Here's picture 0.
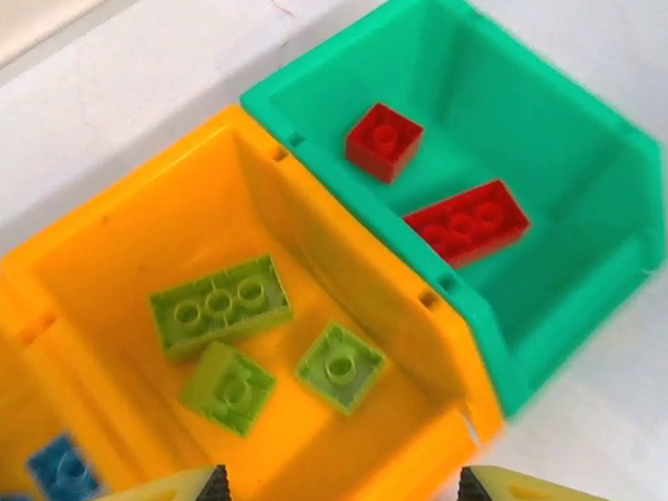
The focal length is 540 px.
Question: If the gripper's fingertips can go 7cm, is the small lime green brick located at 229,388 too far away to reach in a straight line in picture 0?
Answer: Yes.

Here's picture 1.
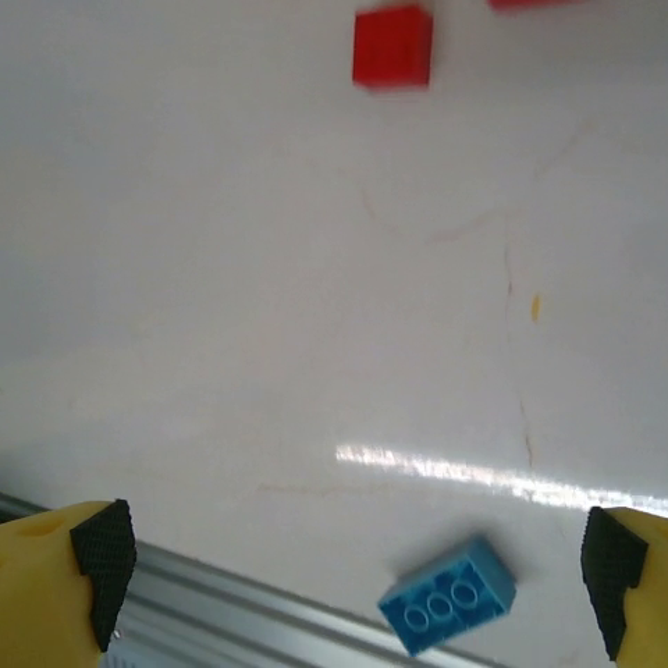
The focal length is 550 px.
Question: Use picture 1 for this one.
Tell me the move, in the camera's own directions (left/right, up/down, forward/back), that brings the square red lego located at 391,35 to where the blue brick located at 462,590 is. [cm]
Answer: Right by 3.6cm, down by 26.0cm and forward by 2.3cm.

